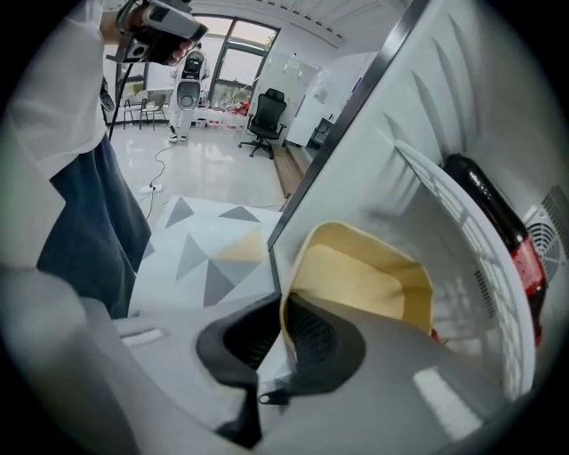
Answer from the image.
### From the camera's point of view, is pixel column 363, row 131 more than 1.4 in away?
yes

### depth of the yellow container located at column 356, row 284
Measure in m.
0.133 m

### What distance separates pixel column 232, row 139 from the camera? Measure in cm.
227.3 cm

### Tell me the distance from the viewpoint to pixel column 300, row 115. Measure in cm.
228.3 cm

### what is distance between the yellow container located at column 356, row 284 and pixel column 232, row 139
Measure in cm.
297.8 cm

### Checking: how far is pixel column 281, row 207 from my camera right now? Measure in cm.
162.5 cm

